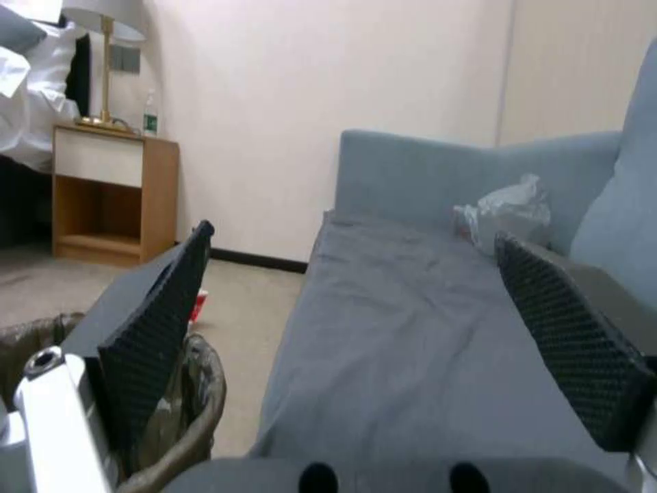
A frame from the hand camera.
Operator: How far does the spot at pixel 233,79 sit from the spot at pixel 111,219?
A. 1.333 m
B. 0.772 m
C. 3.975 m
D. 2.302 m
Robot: B.
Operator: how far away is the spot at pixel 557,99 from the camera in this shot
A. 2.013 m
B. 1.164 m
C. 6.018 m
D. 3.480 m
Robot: B.
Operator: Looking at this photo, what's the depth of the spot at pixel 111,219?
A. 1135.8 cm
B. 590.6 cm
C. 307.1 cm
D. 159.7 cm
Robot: D.
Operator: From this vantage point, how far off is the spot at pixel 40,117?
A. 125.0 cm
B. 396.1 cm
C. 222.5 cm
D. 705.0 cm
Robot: A.
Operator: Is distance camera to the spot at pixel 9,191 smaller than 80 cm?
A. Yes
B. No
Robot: B.
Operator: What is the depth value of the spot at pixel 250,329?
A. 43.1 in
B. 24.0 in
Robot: A.
